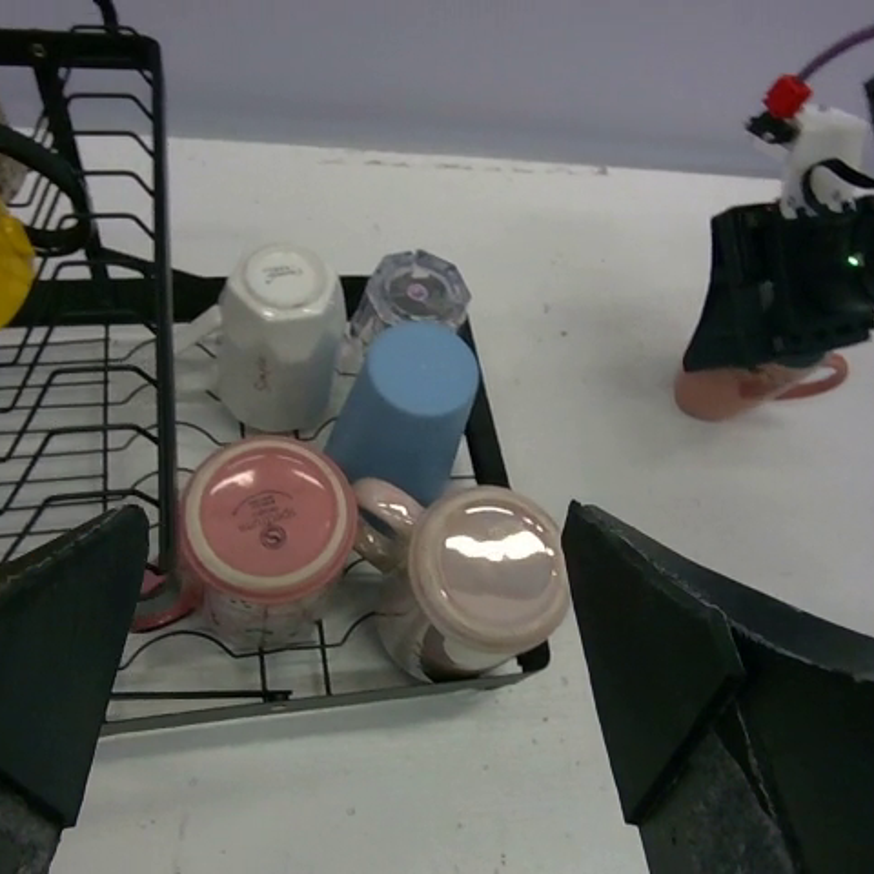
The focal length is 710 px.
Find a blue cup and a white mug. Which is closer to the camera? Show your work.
Blue cup: at (406, 410), depth ~ 36.0 cm
White mug: at (283, 328), depth ~ 39.7 cm
Depths: 36.0 < 39.7
Answer: blue cup
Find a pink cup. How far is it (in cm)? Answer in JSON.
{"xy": [268, 528], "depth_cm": 33.2}
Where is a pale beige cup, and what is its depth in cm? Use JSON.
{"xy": [483, 574], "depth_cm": 33.7}
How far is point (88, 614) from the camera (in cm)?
12.4
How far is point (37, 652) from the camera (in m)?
0.107
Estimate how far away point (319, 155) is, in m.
0.648
